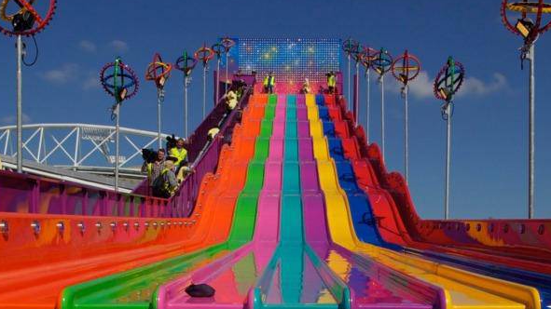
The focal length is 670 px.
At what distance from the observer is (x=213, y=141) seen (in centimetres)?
1879

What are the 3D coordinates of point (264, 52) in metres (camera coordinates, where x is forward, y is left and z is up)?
(36.30, 0.60, 5.51)

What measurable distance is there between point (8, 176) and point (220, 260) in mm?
3245

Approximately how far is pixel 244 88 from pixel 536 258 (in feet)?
76.3

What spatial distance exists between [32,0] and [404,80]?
1278 centimetres

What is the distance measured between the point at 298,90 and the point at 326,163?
16.1 metres

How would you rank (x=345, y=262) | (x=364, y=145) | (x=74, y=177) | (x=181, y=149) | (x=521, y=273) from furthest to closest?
(x=74, y=177) → (x=364, y=145) → (x=181, y=149) → (x=345, y=262) → (x=521, y=273)

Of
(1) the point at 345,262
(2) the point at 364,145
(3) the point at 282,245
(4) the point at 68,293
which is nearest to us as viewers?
(4) the point at 68,293

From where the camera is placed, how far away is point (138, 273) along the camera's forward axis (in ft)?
22.1

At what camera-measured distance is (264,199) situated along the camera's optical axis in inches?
631

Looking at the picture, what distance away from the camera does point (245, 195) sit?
53.6ft

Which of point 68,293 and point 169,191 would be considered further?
point 169,191

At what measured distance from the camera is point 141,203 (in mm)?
11295

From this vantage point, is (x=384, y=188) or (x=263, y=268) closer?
(x=263, y=268)

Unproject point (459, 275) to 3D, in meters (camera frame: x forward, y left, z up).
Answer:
(6.89, -1.87, -1.23)

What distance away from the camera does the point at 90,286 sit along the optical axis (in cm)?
537

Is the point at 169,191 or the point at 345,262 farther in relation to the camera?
the point at 169,191

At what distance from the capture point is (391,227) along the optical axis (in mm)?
14962

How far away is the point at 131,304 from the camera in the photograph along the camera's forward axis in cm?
482

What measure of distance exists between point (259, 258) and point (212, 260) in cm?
91

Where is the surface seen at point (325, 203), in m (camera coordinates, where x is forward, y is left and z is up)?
(15.87, -1.18, -1.15)

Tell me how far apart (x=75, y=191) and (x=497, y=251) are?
227 inches

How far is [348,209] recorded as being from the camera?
15.4 meters
